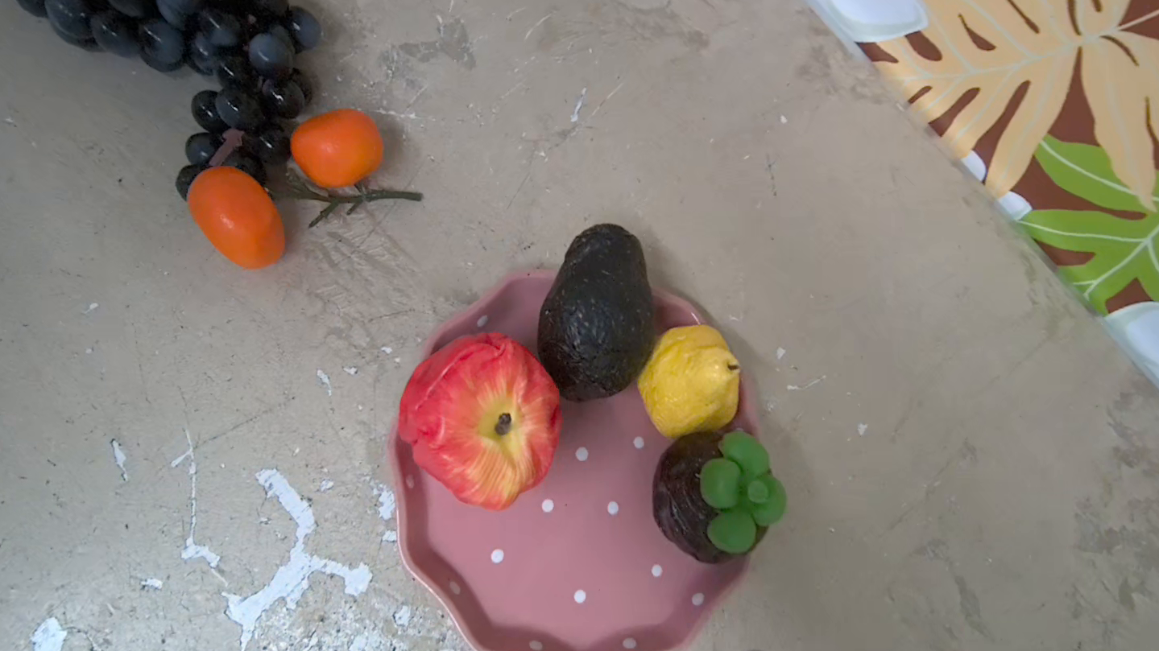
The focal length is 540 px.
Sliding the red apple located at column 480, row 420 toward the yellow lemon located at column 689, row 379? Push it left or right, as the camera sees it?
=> Right.
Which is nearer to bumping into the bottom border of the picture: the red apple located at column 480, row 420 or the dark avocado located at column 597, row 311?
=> The red apple.
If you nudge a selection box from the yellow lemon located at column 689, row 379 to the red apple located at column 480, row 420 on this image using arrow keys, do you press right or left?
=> Left.
